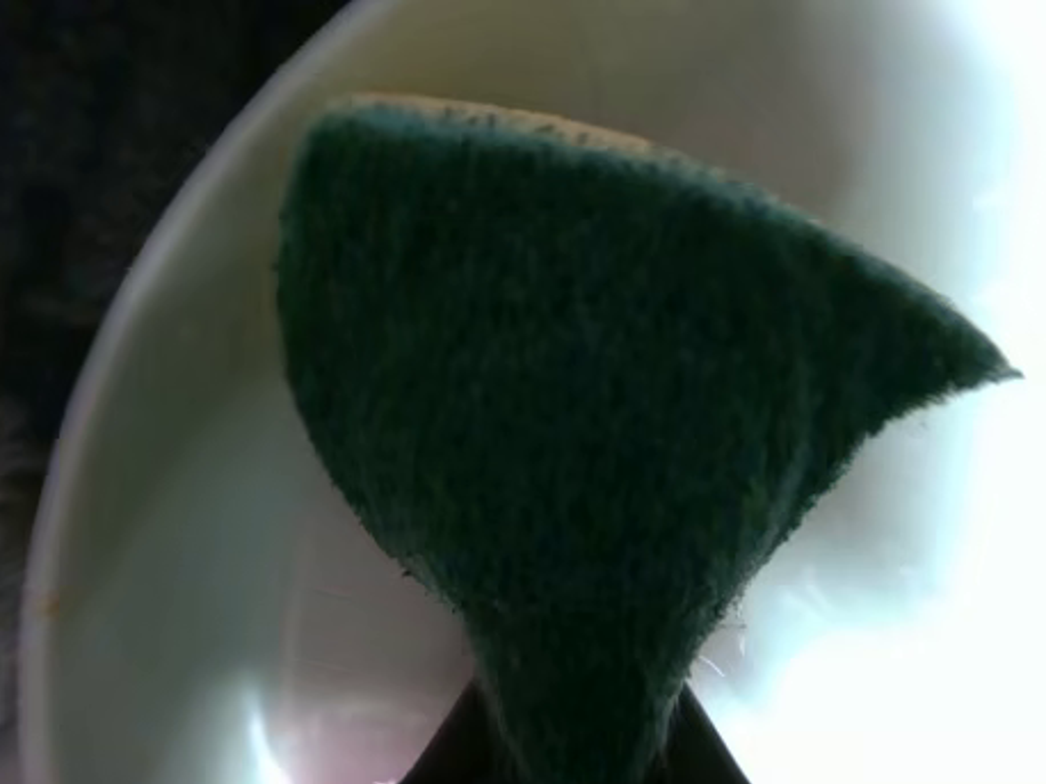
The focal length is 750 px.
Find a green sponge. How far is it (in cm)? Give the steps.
Pixel: (604, 355)
Opposite edges: (300, 159), (756, 570)
Apparent span = sqrt((756 - 300)**2 + (570 - 159)**2) = 614 px
Physical span ~ 5.6 cm
Depth = focal length * physical span / apparent span = 750 * 5.6 / 614 = 6.8 cm
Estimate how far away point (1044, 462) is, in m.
0.11
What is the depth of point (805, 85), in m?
0.09
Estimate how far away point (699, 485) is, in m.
0.07
